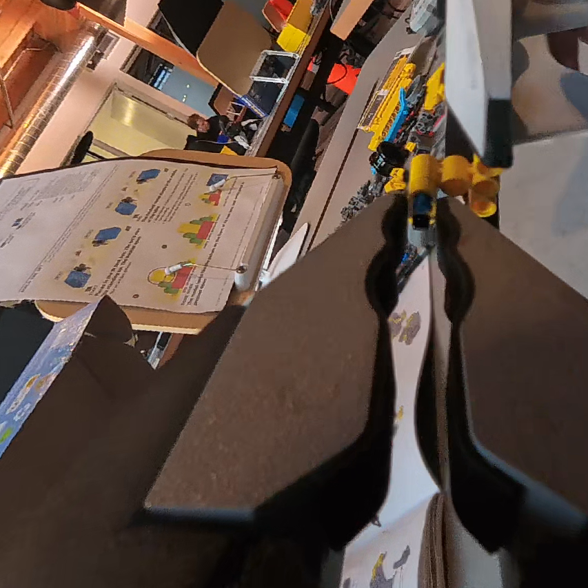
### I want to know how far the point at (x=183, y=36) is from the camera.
82 inches

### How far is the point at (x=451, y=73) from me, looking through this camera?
5 inches

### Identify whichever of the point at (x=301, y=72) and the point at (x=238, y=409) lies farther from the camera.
the point at (x=301, y=72)

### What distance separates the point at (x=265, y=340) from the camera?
4 inches

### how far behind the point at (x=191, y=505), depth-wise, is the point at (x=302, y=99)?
91 inches

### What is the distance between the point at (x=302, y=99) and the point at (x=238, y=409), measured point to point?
96 inches

